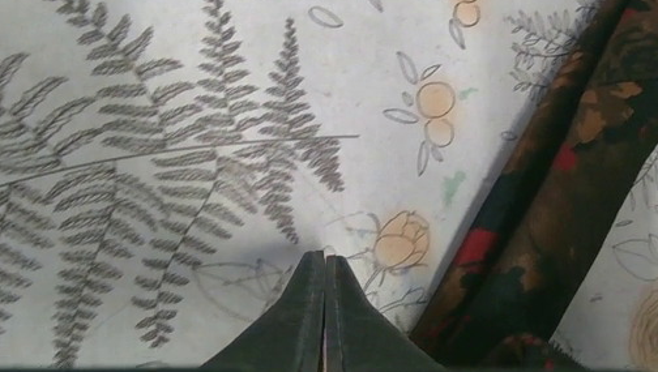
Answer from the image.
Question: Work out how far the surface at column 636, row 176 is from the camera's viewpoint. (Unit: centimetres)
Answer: Approx. 18.1 cm.

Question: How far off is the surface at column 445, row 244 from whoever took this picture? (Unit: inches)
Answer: Approx. 6.7 in.

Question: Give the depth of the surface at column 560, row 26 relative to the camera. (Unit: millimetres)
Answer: Approx. 185 mm.

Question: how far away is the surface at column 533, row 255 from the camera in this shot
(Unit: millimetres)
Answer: Approx. 164 mm.

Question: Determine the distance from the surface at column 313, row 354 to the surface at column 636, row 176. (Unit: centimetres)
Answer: Approx. 14.4 cm.

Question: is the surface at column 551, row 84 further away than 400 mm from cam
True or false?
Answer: False.

